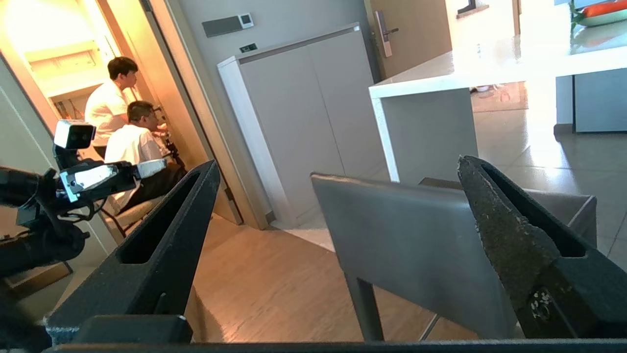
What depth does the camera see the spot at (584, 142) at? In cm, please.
Around 201.1 centimeters
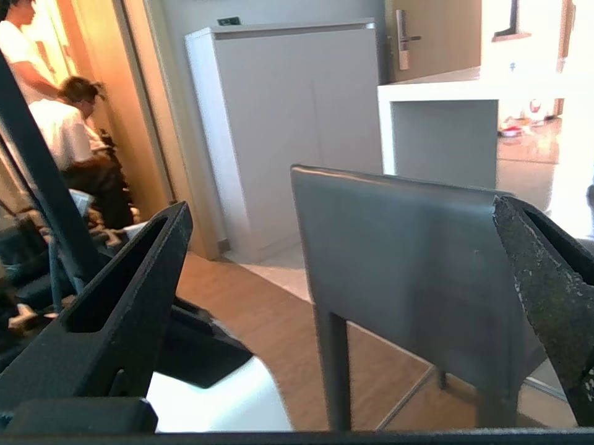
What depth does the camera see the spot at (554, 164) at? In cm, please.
Around 282.7 centimeters
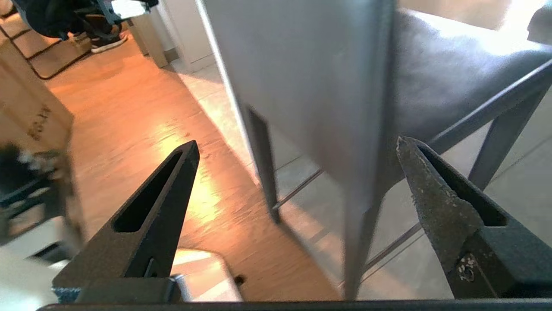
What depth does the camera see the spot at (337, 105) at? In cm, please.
Around 27.5 centimeters
